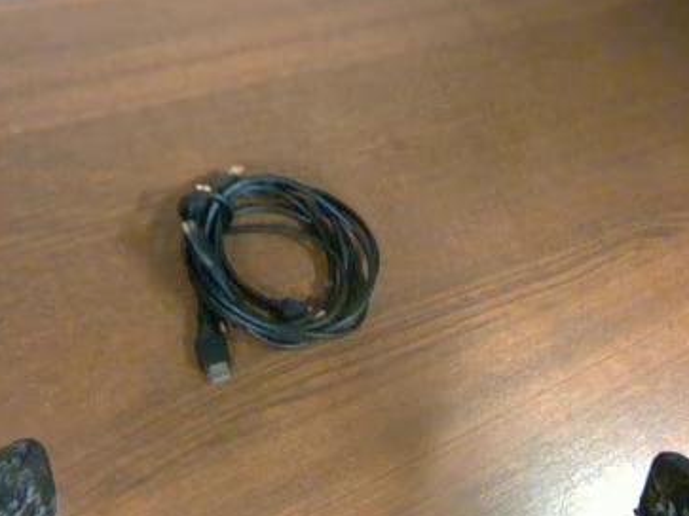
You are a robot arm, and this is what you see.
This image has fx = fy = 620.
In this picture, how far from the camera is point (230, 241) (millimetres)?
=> 468 millimetres
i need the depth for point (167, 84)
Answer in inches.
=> 20.3 inches
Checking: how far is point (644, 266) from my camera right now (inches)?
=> 22.1 inches
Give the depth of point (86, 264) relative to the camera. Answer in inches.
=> 17.0 inches
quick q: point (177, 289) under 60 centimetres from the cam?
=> Yes
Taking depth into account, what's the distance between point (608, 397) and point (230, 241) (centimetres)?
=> 32.5 centimetres
